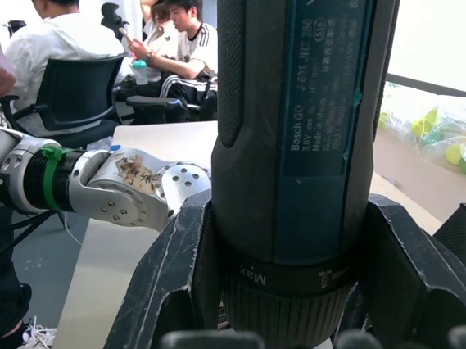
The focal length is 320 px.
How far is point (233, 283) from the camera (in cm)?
7.9
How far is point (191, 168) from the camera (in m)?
0.278
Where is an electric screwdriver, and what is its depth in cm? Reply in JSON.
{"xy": [306, 32], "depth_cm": 5.5}
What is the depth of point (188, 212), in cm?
7.5
